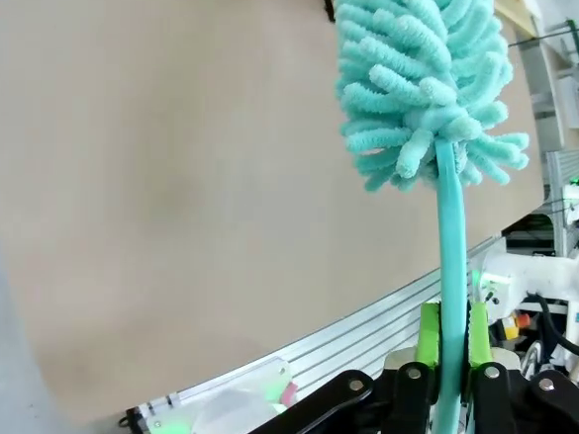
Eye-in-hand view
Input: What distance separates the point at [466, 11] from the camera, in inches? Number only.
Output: 5.1
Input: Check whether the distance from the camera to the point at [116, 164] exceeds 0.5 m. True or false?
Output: False
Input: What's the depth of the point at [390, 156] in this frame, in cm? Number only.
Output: 14.9
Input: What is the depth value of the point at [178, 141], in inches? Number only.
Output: 13.6
